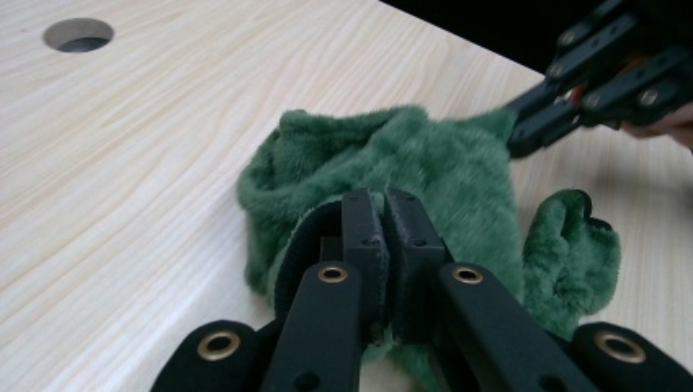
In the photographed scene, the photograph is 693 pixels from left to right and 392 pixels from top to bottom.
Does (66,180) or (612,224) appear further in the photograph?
(612,224)

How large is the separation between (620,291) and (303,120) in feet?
0.783

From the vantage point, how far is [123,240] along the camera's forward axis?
0.200 meters

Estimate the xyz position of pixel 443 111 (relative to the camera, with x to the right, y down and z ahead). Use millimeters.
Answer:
(86, -75, 314)

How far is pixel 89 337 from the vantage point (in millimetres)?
171

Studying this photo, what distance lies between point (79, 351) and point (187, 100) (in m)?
0.180

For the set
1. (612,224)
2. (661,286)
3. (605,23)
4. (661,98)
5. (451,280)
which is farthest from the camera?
(612,224)

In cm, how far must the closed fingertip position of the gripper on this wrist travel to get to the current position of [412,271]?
3.5

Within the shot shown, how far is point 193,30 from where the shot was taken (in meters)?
0.319

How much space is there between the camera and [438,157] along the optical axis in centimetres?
16.1

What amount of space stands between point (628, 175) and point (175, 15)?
43.2 cm

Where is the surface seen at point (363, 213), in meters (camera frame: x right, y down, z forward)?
(0.005, 0.005, 0.095)

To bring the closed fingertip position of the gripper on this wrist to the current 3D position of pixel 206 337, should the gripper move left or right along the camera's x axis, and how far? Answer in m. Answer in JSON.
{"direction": "left", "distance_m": 0.033}

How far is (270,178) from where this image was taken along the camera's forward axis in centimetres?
20.8

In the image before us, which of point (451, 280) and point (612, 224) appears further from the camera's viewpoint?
point (612, 224)

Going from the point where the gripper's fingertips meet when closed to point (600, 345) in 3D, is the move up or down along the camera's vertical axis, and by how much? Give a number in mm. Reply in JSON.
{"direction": "down", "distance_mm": 17}

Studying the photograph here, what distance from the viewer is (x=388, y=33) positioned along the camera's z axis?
369 mm

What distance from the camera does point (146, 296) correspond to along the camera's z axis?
186 mm

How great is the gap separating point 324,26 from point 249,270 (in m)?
0.268

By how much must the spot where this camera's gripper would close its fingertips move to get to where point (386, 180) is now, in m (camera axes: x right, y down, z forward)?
(0.008, -0.014, 0.045)

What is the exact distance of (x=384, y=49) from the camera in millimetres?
352

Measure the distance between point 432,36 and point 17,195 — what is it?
1.231ft

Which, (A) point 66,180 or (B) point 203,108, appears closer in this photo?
(A) point 66,180

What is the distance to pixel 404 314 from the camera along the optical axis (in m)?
0.082

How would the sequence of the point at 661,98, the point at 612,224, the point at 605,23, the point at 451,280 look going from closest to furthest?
the point at 451,280 → the point at 661,98 → the point at 605,23 → the point at 612,224

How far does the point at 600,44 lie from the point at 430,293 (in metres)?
0.192

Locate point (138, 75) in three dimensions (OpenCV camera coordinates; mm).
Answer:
(-163, -94, 276)
